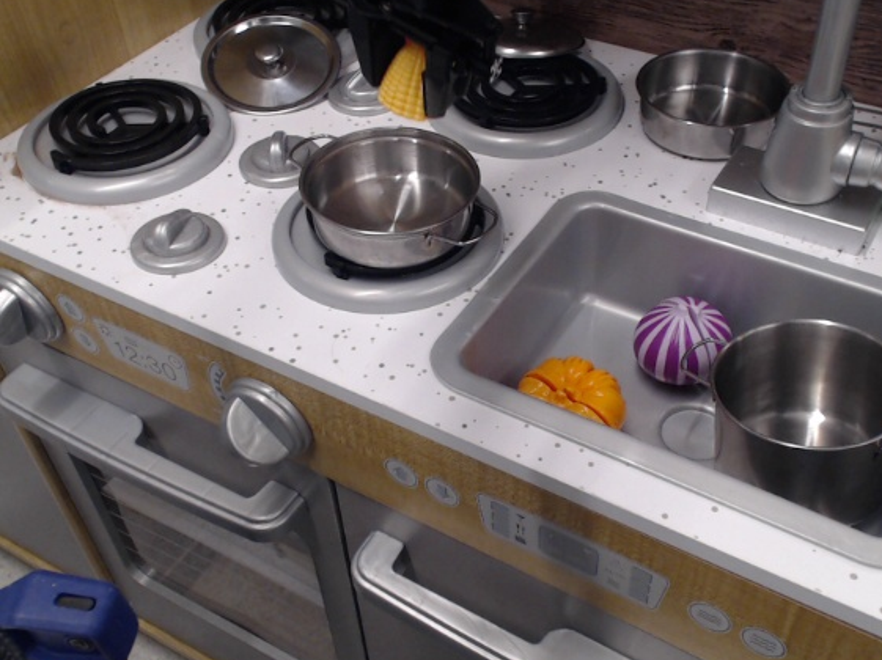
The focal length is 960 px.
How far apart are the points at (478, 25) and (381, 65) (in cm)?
8.4
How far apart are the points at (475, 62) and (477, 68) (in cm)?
0.4
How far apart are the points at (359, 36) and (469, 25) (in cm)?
7.2
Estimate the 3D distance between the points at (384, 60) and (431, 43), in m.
0.048
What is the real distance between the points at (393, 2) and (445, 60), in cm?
3.7
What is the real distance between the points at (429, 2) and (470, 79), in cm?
5.7
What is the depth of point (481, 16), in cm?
46.5
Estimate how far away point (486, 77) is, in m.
0.481
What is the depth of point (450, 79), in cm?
48.4
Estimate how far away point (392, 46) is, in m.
0.524
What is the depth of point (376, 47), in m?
0.510
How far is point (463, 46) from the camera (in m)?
0.473
